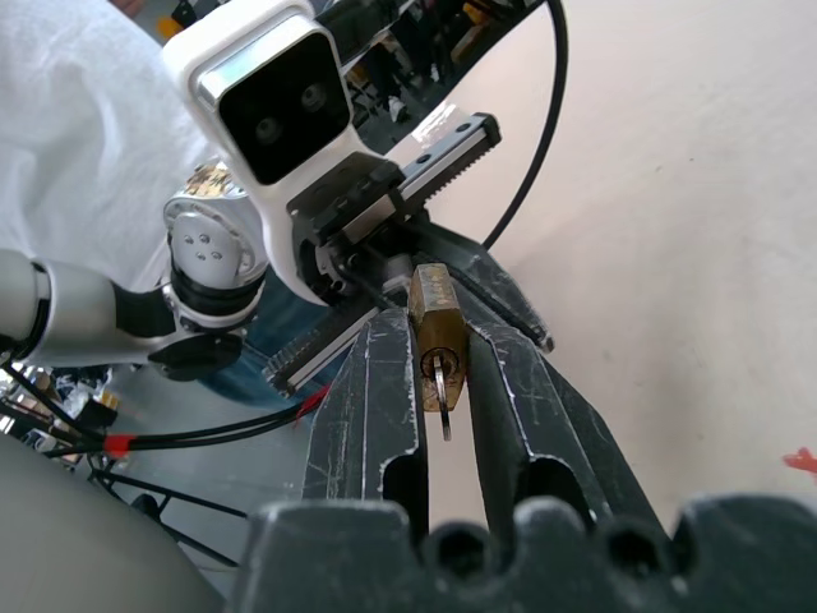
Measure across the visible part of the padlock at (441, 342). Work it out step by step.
Real size: about 3.2 cm
Edge pixels: (429, 263), (452, 410)
Size in pixels = sqrt((452 - 429)^2 + (410 - 263)^2) = 149 px
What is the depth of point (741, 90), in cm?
27.3
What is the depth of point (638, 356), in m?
0.220
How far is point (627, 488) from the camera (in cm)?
6.0
